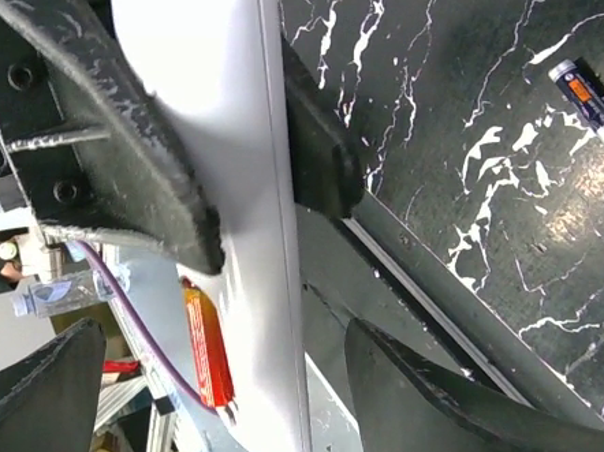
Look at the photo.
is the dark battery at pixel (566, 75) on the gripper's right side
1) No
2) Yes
2
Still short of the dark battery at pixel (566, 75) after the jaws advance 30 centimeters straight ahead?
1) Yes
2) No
2
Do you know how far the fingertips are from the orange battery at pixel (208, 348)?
0.6 inches.
